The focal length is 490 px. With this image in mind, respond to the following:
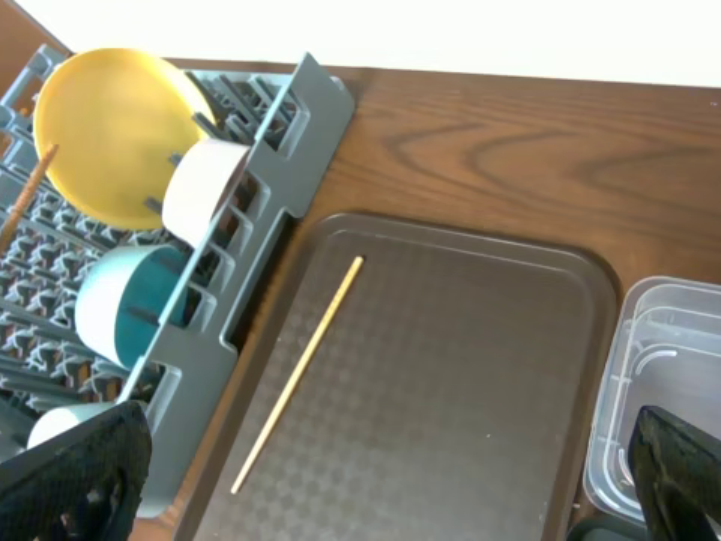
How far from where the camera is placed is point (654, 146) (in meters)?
0.41

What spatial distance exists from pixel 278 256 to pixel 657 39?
39.9 centimetres

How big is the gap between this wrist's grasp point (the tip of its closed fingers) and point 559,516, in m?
0.30

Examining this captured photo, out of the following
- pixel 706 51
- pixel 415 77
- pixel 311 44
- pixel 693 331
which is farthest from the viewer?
pixel 311 44

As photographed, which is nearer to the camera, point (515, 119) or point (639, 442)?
point (639, 442)

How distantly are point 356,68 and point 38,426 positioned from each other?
49.1cm

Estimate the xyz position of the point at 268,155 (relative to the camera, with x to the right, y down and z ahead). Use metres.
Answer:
(-0.087, -0.109, 0.468)

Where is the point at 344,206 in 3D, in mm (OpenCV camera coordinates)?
(-16, -67, 514)

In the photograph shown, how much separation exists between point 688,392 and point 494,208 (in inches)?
8.41

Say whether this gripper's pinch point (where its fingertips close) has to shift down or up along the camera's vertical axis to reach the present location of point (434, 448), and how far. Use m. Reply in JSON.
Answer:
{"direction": "down", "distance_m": 0.106}

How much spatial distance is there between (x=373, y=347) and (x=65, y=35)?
0.80 meters

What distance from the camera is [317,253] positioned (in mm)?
500

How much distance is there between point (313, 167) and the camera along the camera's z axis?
0.52 meters

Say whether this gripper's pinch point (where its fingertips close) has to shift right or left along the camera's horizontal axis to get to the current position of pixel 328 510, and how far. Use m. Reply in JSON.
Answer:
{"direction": "left", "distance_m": 0.030}

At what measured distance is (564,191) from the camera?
42.8 centimetres

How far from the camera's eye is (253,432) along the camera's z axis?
0.45 metres

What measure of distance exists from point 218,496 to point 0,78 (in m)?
0.79

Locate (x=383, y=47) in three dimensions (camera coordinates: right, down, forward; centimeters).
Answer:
(2.7, -25.1, 54.6)

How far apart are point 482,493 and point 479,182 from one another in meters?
0.27

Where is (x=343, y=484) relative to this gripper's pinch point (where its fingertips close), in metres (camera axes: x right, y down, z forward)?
(-0.018, 0.140, 0.303)

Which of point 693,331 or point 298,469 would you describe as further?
point 298,469

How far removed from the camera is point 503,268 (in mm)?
418

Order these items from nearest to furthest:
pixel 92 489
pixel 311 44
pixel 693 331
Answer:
pixel 92 489 → pixel 693 331 → pixel 311 44

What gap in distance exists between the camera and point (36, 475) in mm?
69

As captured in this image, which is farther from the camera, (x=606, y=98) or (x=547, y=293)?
(x=606, y=98)

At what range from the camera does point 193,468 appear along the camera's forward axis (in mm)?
459

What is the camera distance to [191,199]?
0.44 metres
